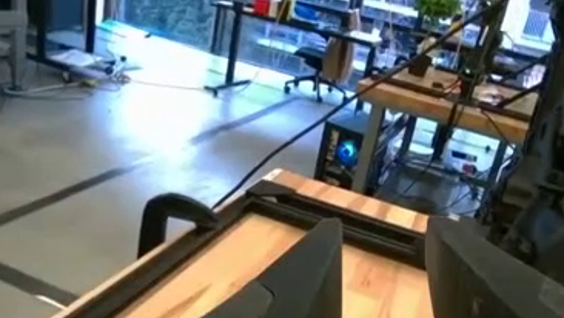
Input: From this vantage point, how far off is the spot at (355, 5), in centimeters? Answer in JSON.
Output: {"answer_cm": 469.3}
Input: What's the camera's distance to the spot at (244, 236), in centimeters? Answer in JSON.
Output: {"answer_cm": 69.3}
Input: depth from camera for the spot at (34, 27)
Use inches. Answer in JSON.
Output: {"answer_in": 173.7}
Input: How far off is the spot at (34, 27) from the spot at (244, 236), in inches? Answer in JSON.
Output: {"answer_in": 172.7}
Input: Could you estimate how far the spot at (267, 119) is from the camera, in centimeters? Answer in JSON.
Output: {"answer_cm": 427.4}
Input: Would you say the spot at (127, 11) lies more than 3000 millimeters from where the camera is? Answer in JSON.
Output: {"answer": true}
